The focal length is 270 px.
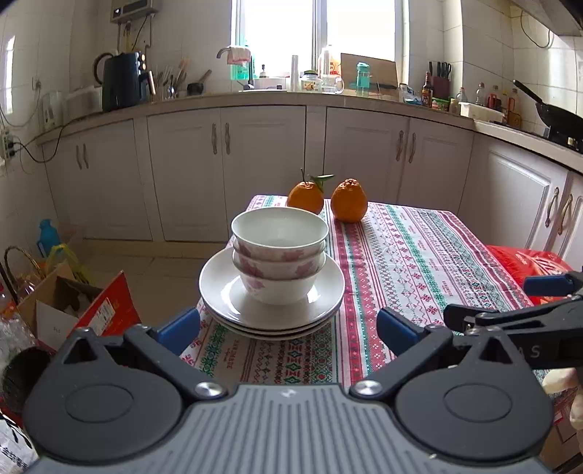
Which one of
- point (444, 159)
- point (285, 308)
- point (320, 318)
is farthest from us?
point (444, 159)

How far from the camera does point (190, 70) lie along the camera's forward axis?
4.418ft

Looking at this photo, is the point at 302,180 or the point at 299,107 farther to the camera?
the point at 302,180

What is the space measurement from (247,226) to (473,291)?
38.4 cm

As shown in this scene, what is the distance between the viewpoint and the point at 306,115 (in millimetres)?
1074

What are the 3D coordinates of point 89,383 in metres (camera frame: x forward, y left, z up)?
(0.047, 0.049, -0.034)

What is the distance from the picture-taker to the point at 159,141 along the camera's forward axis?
1.128 meters

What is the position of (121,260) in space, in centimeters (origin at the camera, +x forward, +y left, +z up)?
(141.1, 100.6, -9.5)

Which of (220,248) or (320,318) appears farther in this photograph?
(220,248)

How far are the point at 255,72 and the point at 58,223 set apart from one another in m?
1.604

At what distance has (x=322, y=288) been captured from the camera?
1.143 ft

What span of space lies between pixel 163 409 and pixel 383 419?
0.046 m

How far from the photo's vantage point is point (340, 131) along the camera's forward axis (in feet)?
3.619

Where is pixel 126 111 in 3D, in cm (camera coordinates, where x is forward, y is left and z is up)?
(102.5, 78.4, 64.5)

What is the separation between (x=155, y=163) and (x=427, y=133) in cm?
131.8

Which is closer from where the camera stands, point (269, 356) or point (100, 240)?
point (269, 356)

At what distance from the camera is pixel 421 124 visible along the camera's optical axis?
105.4 cm

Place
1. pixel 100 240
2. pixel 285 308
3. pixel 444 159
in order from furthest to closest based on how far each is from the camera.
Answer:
pixel 100 240, pixel 444 159, pixel 285 308

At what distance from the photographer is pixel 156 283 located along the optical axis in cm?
126.6

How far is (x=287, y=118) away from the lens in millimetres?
1084

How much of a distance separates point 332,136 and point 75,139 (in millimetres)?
1386

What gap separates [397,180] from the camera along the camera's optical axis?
3.952 ft

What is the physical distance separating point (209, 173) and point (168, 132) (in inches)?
11.36
